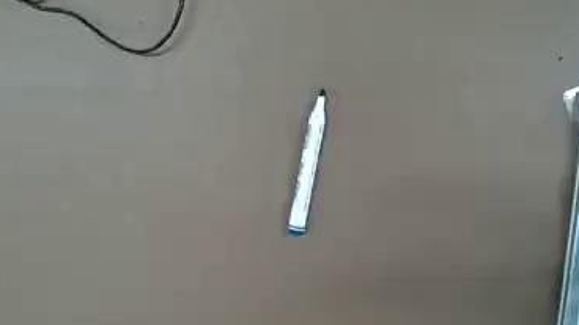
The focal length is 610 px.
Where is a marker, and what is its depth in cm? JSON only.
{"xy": [318, 116], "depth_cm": 56.3}
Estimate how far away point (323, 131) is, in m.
0.567
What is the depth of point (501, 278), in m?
0.595
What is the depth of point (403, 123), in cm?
57.2
